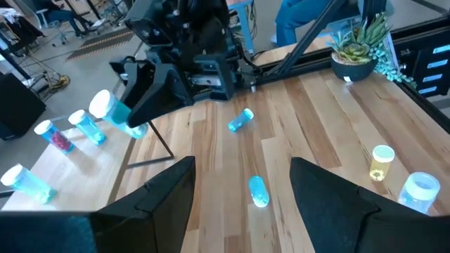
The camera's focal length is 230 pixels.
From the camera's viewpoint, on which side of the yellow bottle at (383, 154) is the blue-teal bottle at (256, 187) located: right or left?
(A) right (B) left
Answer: (B)
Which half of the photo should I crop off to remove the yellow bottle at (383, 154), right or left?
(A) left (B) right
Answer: (B)
